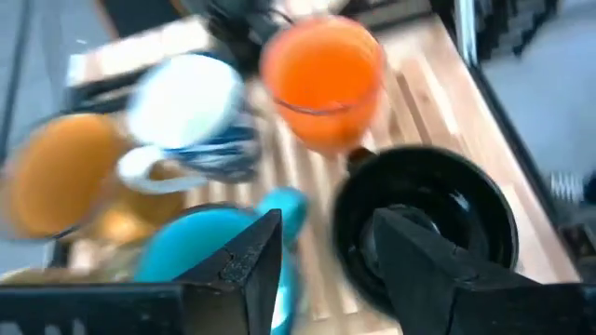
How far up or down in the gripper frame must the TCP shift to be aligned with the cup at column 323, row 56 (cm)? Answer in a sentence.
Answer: For the arm to point straight at the cup at column 323, row 56, its up/down shift in the gripper frame is 5.8 cm up.
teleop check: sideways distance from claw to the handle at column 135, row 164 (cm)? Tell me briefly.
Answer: Approximately 12.7 cm to the left.
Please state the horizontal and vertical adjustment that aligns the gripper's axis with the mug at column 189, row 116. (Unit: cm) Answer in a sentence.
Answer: That's 8.6 cm to the left and 2.0 cm up.
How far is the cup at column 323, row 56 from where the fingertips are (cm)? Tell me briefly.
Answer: About 14.2 cm straight-line.
